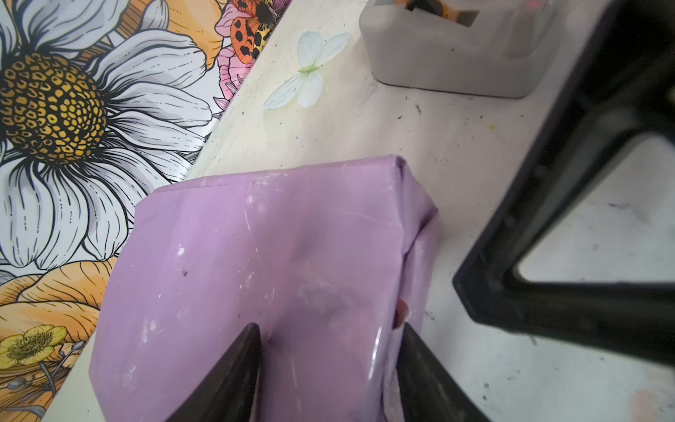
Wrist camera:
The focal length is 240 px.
To bring the tool in line with the paper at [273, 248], nudge it left.
The gripper is lined up with the grey tape dispenser once it moves 0.08 metres to the right and 0.10 metres up.
The fingertips would draw even with the grey tape dispenser after a forward move of 0.11 metres.
Measured along the approach axis, the fingertips are short of the paper by 0.02 metres.
Going by the hand-eye camera, the hand must shift toward the paper up.
